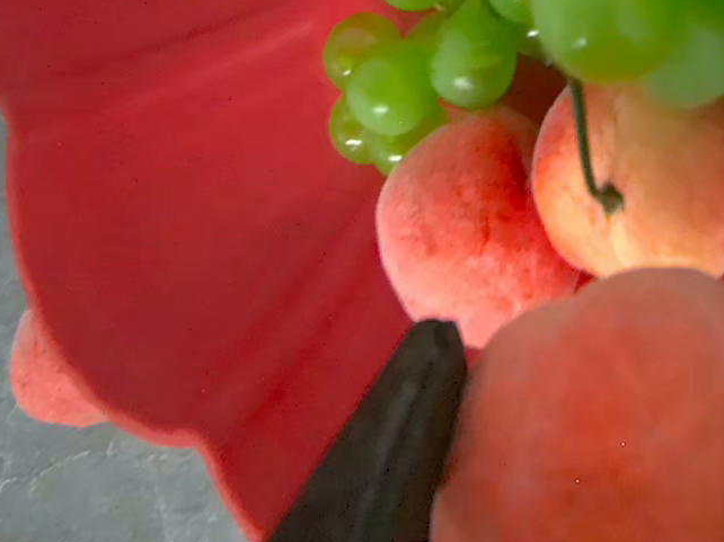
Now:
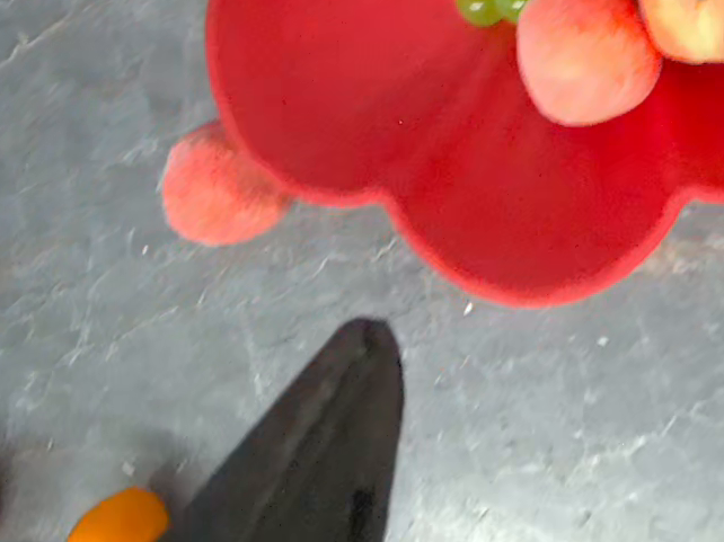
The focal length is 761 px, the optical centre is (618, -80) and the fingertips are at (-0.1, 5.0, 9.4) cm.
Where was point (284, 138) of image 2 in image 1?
[102, 335]
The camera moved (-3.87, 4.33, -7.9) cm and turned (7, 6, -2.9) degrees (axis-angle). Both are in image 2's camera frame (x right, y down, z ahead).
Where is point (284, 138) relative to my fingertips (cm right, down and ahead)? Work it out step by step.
Same point in image 1: (102, 335)
Lens distortion: small
Without the rotation = (102, 335) rotated by (-7, -6, 2.9) degrees = (-102, 476)
Shift in x = -102 - 284 = -386 px
Pixels from centre = -102 - 618 = -720 px
Depth = (focal length · move right - pixels from centre · move ahead) / shift = (761 · (-3.87) - (-720) · (-7.9)) / (-386) = (-2945.07 - 5688) / (-386) = -8633.07 / (-386) = 22.4 cm
Right of the camera ≈ -9.8 cm
Down from the camera ≈ 6.0 cm
Offset = (right, down, depth) - fingertips = (-9.8, 6.0, 22.4) - (-0.1, 5.0, 9.4) = (-9.7, 1.0, 13.0) cm
Would the fingertips close on that exact spot? no
